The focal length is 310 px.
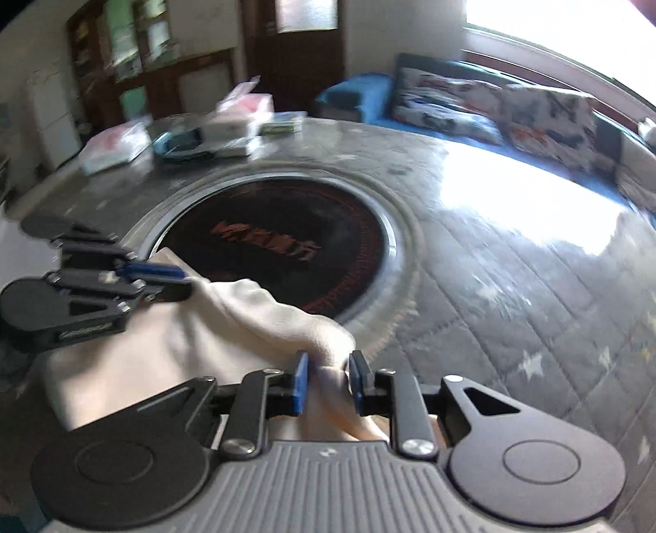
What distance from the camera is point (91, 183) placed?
0.430 metres

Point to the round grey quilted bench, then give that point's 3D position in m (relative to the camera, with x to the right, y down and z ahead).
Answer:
(512, 287), at (0.160, 0.002, 0.232)

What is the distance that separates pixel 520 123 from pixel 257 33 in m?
2.040

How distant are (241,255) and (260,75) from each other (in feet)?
8.169

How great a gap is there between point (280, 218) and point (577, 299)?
31.1 centimetres

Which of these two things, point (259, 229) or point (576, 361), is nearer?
point (576, 361)

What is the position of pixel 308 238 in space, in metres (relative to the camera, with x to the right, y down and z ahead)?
(-0.019, -0.044, 0.286)

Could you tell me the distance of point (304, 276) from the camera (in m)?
0.254

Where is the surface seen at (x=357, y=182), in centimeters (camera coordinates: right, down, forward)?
(3.5, -12.3, 35.1)

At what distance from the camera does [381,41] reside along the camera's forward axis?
145.3cm

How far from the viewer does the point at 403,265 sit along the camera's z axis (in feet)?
0.833

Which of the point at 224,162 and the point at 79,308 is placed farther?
the point at 224,162

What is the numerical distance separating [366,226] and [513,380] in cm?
19.3

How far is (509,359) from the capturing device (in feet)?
0.612

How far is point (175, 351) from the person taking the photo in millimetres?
177

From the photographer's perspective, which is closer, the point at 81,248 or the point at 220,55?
the point at 81,248

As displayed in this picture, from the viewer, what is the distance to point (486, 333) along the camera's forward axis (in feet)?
0.664

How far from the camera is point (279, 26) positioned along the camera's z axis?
176.5 cm
